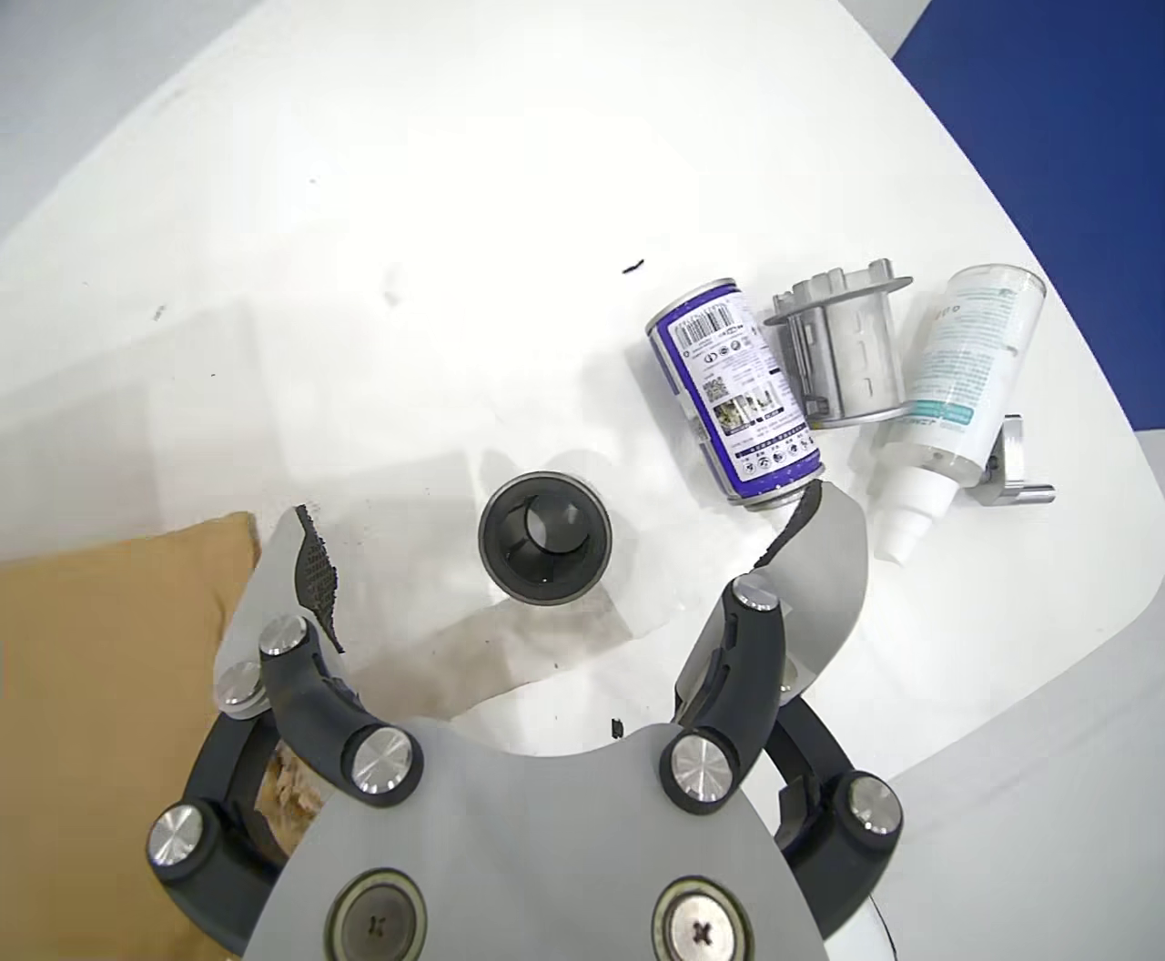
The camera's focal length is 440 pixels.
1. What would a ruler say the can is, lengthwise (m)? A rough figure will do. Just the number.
0.09
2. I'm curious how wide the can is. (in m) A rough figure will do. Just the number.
0.04
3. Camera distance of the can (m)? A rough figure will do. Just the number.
0.18
